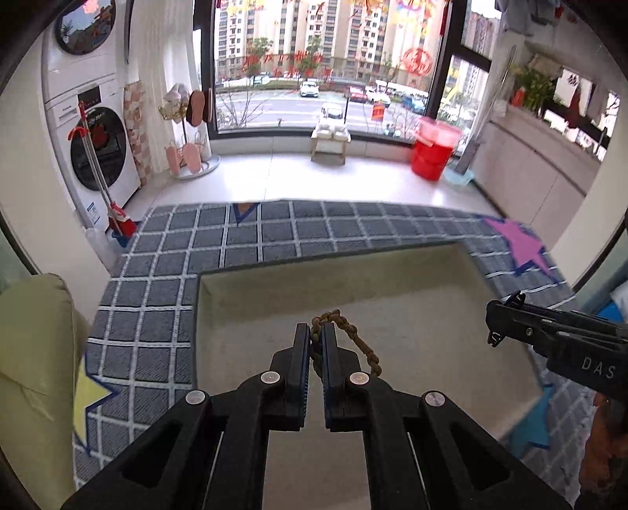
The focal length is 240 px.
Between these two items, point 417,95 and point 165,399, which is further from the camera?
point 417,95

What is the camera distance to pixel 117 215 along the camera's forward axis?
0.81 meters

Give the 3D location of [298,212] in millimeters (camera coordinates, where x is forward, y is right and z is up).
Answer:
(311, -24, 73)

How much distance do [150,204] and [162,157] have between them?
43.7 centimetres

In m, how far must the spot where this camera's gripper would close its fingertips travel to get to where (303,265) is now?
0.10

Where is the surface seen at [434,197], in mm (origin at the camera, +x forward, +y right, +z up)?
(1497, 819, 491)

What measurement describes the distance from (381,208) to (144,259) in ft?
1.08

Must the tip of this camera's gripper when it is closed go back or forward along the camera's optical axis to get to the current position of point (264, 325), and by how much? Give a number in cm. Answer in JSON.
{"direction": "forward", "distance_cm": 7.3}

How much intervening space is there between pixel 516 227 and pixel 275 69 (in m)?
1.77

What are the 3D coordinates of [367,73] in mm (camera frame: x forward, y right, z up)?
(1340, 378, 1448)

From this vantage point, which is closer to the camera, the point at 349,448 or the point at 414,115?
the point at 349,448

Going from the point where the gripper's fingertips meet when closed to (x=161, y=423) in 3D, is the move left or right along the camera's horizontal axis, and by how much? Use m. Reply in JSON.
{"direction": "left", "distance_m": 0.046}

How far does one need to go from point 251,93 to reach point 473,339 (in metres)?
1.94

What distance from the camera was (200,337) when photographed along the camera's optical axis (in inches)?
6.55

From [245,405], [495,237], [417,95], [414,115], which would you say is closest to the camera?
[245,405]

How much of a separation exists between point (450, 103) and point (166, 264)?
2230 millimetres

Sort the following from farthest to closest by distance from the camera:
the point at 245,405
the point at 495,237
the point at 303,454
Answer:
the point at 495,237 → the point at 303,454 → the point at 245,405

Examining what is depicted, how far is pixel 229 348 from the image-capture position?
18.6 cm

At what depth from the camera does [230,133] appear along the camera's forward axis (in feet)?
5.14

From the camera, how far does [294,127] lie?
165.2 cm

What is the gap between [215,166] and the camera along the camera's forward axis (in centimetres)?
150.1

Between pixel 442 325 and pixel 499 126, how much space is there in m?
2.04

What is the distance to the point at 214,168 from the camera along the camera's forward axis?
150.3cm

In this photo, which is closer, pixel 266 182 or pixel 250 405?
pixel 250 405

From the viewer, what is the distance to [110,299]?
19.6cm

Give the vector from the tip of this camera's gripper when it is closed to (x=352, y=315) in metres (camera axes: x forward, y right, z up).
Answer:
(0.087, 0.033, -0.009)

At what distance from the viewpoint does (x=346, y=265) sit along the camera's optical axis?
0.23m
